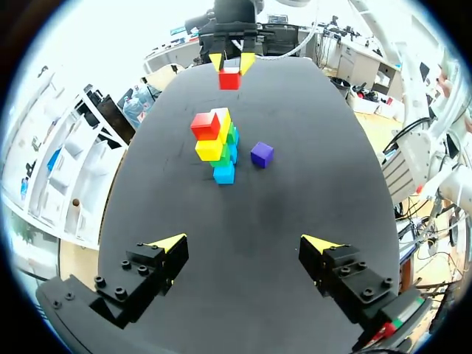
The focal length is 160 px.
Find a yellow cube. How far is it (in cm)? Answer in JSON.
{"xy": [209, 150], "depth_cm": 21.2}
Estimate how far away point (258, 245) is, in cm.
22.4
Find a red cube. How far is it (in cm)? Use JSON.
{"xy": [205, 125], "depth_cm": 19.2}
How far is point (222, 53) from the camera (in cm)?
19.1
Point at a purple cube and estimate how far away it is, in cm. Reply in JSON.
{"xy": [261, 153], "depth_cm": 26.7}
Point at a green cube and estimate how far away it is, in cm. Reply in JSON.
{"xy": [223, 161], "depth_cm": 24.8}
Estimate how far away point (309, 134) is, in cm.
31.4
